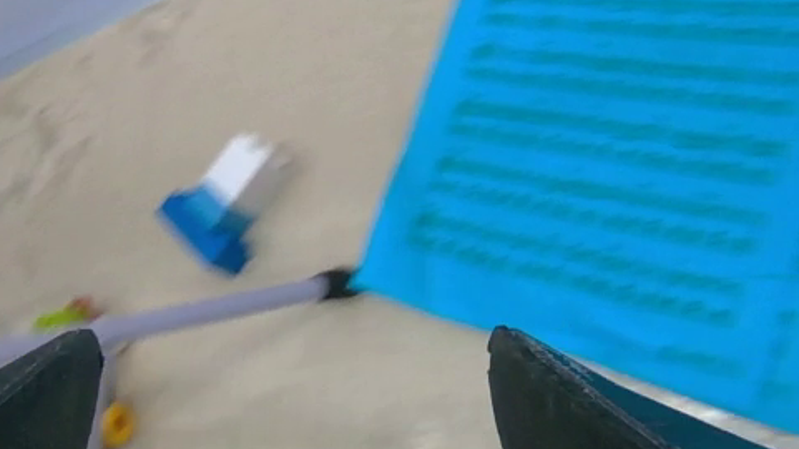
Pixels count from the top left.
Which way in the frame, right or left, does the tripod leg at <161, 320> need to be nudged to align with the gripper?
right
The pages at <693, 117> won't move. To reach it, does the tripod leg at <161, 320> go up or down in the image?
up
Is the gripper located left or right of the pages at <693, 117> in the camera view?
left
